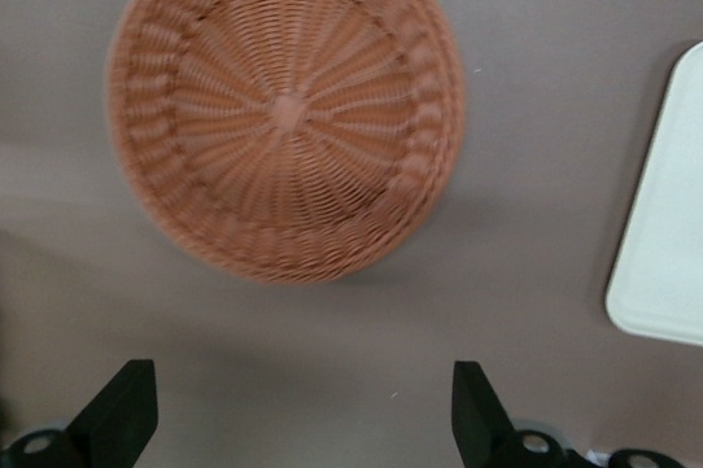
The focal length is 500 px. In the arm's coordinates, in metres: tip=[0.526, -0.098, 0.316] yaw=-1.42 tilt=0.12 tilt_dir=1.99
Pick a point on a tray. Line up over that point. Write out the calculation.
Tray: pixel (691, 214)
Going straight down, the gripper lands at: (367, 198)
Error right in the image ≈ 0.288 m
Error up in the image ≈ -0.013 m
Image right, in the arm's axes = (cos(yaw), sin(yaw)) = (cos(-1.42), sin(-1.42)) = (0.150, -0.989)
Image up, in the arm's axes = (-sin(yaw), cos(yaw)) = (0.989, 0.150)
Move = error right * image right + error up * image up = 0.288 * (0.150, -0.989) + (-0.013) * (0.989, 0.150) = (0.030, -0.287) m
Goal = tip + move = (0.526, -0.098) + (0.030, -0.287) = (0.556, -0.385) m
Length of the move = sqrt(0.030^2 + (-0.287)^2) = 0.289 m
Lined up already (within 0.02 m)? 0.289 >= 0.02, so no
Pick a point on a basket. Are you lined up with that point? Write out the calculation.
Basket: pixel (288, 97)
Going straight down, the gripper lands at: (367, 198)
Error right in the image ≈ -0.069 m
Error up in the image ≈ 0.090 m
Image right, in the arm's axes = (cos(yaw), sin(yaw)) = (cos(-1.42), sin(-1.42)) = (0.150, -0.989)
Image up, in the arm's axes = (-sin(yaw), cos(yaw)) = (0.989, 0.150)
Move = error right * image right + error up * image up = -0.069 * (0.150, -0.989) + 0.090 * (0.989, 0.150) = (0.079, 0.082) m
Goal = tip + move = (0.526, -0.098) + (0.079, 0.082) = (0.605, -0.016) m
Length of the move = sqrt(0.079^2 + 0.082^2) = 0.114 m
Lined up (within 0.02 m)? 0.114 >= 0.02, so no
